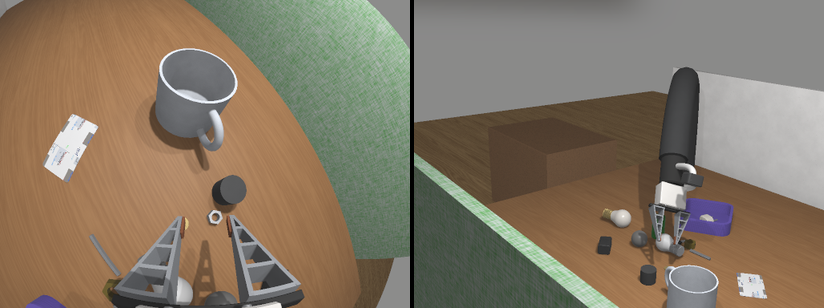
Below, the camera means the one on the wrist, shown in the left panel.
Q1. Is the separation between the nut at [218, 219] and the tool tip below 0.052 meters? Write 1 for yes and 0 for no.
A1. 0

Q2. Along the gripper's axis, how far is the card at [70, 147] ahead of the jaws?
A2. The card at [70, 147] is 6.4 centimeters ahead.

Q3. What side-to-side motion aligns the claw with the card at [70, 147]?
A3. Should be 17.7 centimeters left.

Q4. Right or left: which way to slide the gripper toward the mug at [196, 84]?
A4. I'm going with left.

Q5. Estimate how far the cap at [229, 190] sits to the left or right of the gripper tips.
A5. 2.8 centimeters right, more or less.

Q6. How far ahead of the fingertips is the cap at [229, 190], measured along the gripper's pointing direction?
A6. About 5.8 centimeters, forward only.

